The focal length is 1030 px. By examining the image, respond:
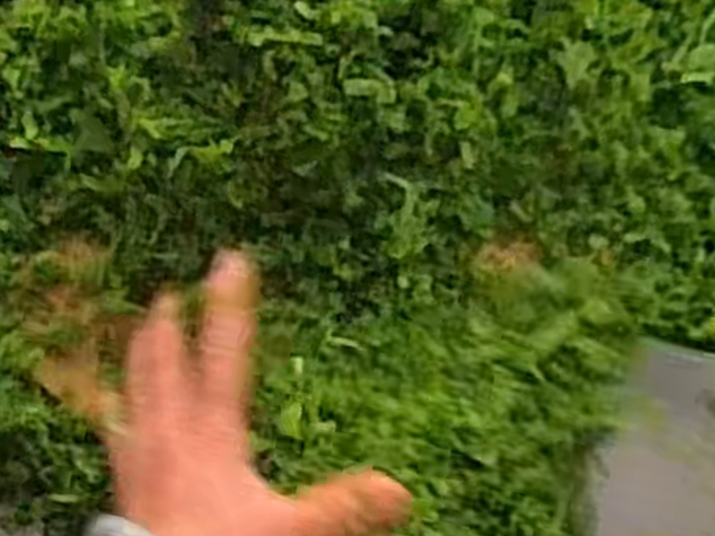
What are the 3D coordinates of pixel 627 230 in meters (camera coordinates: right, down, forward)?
(0.112, -0.015, 0.512)

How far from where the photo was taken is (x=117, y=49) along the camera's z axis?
1.497 ft

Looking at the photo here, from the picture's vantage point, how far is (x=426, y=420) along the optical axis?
0.447 metres

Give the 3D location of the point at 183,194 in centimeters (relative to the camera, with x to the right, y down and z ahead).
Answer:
(-7.9, -3.3, 45.8)

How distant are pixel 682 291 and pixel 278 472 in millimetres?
192

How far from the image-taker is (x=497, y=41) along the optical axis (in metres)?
0.482

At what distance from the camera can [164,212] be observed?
1.525ft

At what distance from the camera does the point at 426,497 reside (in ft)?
1.402

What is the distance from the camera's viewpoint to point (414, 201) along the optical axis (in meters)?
0.470

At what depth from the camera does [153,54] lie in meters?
0.447

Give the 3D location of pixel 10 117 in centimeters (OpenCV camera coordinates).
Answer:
(-16.6, -7.4, 47.6)

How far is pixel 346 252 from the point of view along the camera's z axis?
47.8 cm

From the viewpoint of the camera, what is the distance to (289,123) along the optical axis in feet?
1.423
